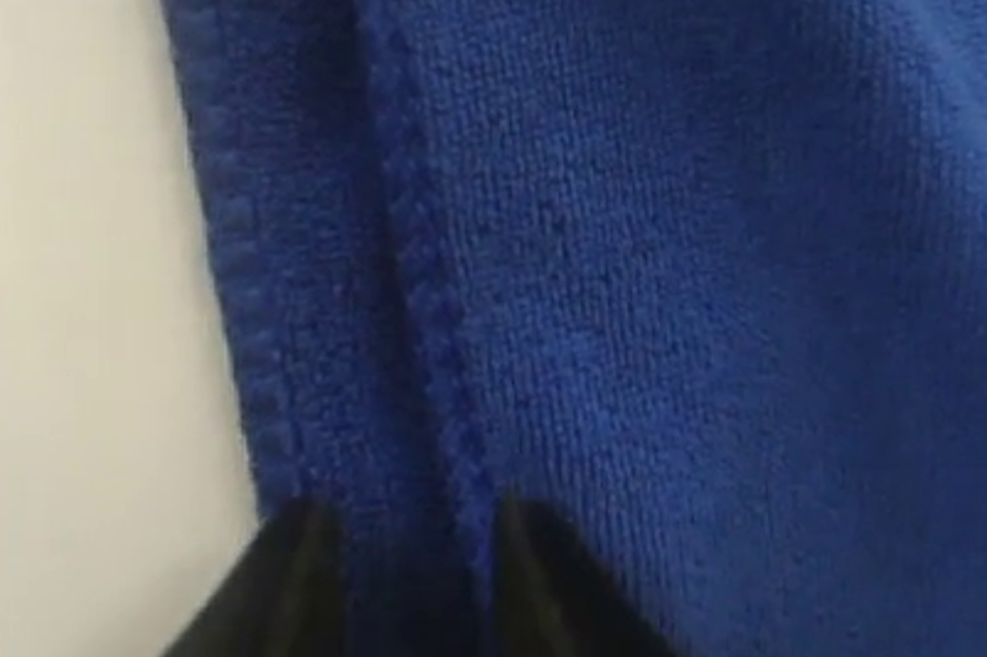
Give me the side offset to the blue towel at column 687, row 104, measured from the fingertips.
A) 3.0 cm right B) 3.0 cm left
A
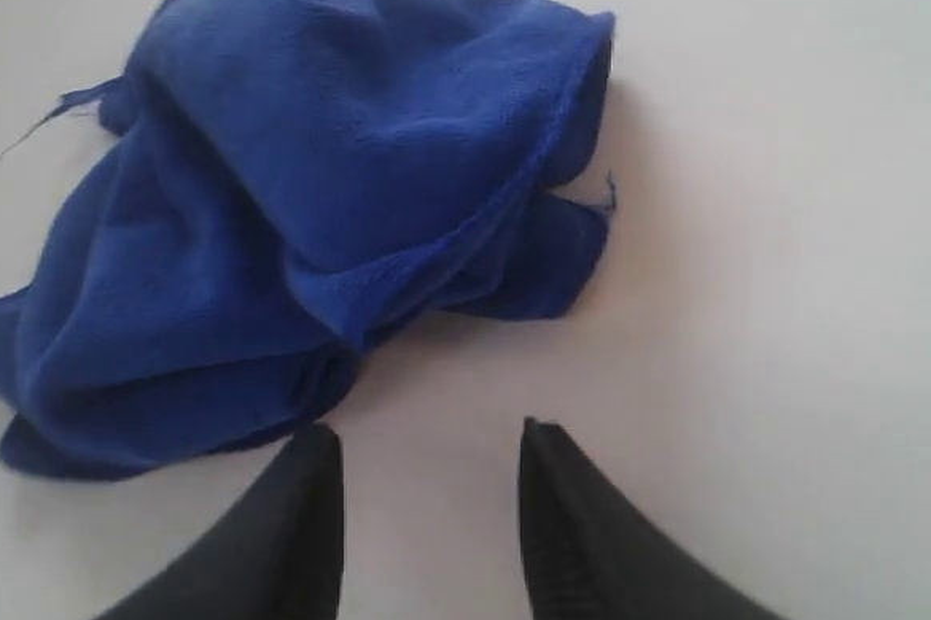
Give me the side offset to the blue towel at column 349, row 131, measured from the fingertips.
1.8 cm left
